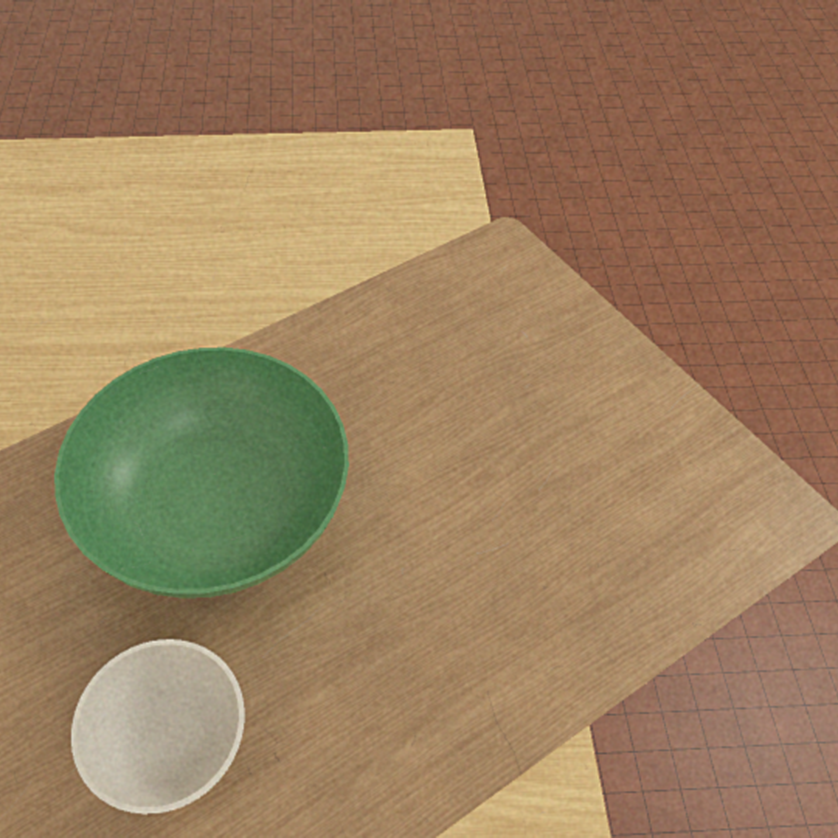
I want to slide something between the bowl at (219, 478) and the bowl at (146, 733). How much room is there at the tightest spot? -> 2.7 centimetres.
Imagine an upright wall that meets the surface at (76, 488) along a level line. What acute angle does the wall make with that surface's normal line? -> 64 deg.
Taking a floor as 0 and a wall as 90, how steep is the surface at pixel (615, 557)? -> 0 deg.
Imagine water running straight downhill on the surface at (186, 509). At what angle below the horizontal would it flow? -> 0 deg.
